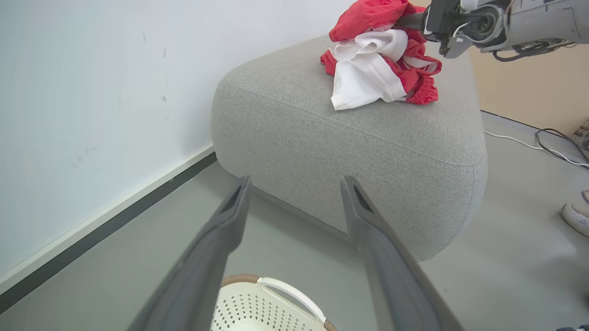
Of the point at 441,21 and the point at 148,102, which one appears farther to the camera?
the point at 148,102

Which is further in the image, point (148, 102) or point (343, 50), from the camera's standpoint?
point (148, 102)

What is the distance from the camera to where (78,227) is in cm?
43.0

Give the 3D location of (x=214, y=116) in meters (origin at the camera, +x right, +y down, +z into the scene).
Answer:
(-0.171, -0.129, 0.475)

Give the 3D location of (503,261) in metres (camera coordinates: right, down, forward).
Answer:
(0.550, 0.224, 0.545)

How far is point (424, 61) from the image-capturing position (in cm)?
34.6

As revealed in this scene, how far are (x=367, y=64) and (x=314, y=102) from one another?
104 millimetres

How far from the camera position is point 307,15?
0.834m

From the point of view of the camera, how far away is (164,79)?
1.574ft

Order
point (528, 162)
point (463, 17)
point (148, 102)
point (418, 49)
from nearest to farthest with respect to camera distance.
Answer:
point (463, 17) → point (418, 49) → point (148, 102) → point (528, 162)

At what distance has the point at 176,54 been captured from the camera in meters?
0.479

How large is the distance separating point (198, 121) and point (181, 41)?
7.75 inches

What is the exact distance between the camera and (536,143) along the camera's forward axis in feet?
3.304

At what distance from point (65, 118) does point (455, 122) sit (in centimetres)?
66.0

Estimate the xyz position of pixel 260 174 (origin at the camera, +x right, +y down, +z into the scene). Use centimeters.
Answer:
(-7.3, -0.4, 48.2)

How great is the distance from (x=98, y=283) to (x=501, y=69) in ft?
5.789

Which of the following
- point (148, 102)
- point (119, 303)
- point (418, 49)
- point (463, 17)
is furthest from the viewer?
point (148, 102)

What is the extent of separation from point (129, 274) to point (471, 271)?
0.785 m

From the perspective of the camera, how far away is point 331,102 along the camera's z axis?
0.384 meters

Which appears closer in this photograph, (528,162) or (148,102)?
(148,102)

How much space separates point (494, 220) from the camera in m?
0.643

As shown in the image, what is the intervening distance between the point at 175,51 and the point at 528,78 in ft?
5.090

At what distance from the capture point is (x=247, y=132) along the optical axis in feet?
1.442
